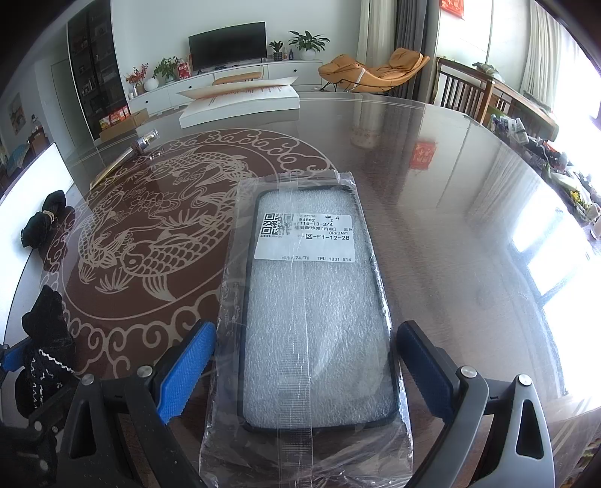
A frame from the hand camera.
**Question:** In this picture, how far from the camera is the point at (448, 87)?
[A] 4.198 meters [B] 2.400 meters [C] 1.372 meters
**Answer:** C

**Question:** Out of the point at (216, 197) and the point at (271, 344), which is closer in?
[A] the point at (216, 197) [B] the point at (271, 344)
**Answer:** B

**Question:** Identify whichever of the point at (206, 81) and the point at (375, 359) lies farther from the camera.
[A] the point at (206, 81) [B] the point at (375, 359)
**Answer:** A

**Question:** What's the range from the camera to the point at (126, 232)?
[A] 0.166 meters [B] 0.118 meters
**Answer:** A

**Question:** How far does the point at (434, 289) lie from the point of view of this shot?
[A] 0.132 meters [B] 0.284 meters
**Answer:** A

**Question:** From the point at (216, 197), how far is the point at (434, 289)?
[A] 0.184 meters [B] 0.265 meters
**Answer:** A

